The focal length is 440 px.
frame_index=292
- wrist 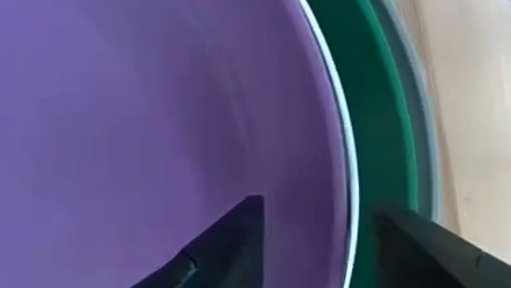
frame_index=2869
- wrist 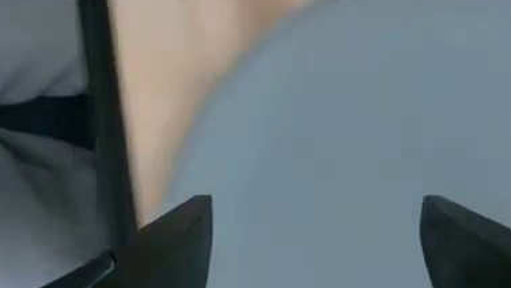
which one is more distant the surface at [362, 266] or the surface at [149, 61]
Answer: the surface at [149, 61]
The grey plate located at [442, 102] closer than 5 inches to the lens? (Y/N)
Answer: N
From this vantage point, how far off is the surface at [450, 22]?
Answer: approx. 7.4 inches
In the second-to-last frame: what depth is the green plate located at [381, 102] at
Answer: approx. 4.4 inches
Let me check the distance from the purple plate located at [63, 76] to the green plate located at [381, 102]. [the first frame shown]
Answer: approx. 3.6 inches
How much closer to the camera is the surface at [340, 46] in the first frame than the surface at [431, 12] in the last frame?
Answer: 3.2 inches
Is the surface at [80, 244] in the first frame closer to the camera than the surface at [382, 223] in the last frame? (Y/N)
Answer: Y
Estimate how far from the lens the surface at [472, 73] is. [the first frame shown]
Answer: approx. 6.0 inches
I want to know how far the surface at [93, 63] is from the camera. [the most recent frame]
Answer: approx. 9.4 inches
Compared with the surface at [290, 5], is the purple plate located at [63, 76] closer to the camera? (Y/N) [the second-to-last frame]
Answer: N
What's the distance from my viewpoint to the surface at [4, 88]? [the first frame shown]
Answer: approx. 5.4 inches
